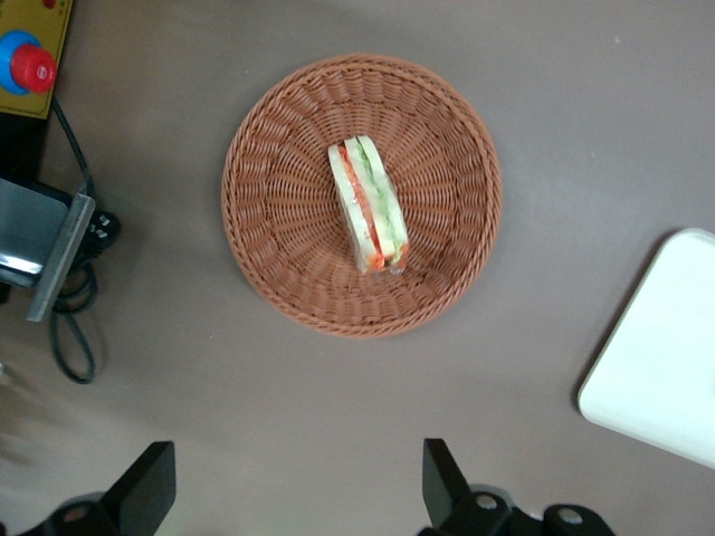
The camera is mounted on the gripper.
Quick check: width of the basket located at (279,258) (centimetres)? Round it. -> Probably around 29cm.
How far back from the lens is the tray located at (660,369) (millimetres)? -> It's roughly 551mm from the lens.
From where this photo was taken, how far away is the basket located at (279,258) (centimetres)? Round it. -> Maybe 50cm.
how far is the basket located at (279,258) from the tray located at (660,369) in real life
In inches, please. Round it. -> approx 20in
